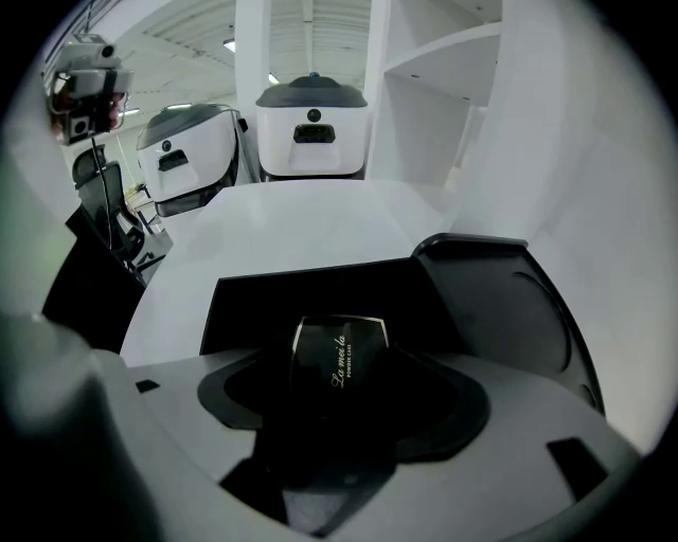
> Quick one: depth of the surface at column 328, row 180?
About 35.6 cm.
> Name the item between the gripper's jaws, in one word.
Compact
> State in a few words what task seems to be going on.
Handling a cosmetic item at a table
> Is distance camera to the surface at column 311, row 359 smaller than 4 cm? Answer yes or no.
no
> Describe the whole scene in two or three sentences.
A wide fisheye view looks past a gripper over a white tabletop, with a black case with gold edging and the words "La mei la" in the foreground and dark, tray-like objects behind it. Two white machines with dark lids stand in the background, with white shelving to the right. On the left are a black office chair and a device with cameras, in a brightly lit room.
